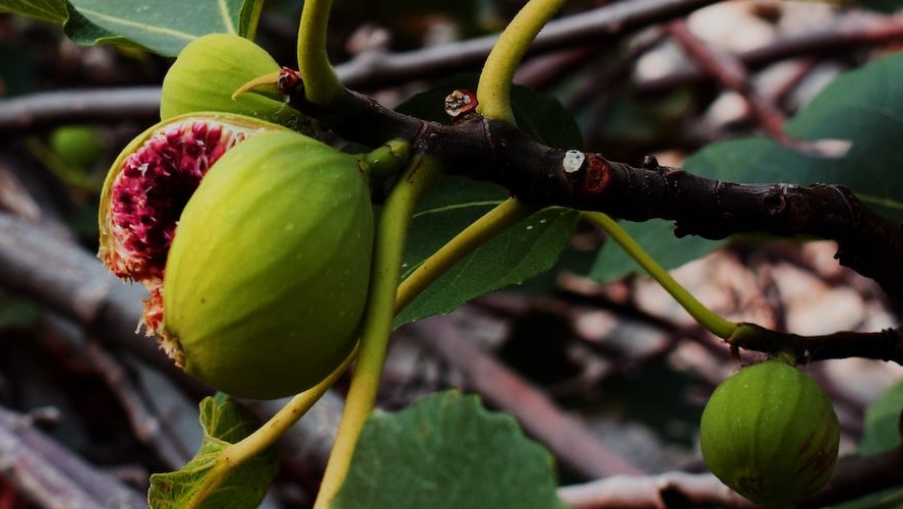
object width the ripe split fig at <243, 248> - 4.4 cm.
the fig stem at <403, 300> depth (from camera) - 29.5 cm.
